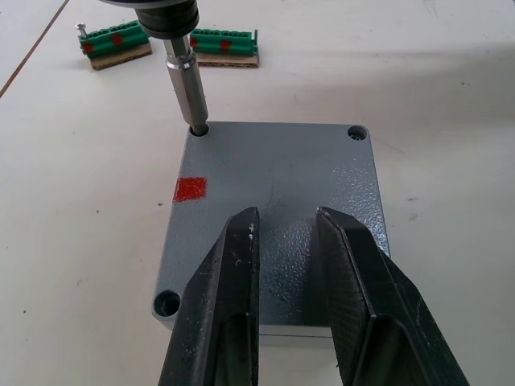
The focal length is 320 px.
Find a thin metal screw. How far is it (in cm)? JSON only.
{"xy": [81, 27], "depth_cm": 21.9}
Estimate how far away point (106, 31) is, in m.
0.22
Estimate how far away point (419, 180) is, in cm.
18.0
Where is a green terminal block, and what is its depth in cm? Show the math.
Pixel: (204, 40)
Endpoints: (223, 30), (223, 53)
Span in pixels = 53 - 30 = 23 px
True span ~ 1.6 cm
Distance = focal length * true span / span in pixels = 320 * 1.6 / 23 = 22.3 cm
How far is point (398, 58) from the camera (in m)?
0.24
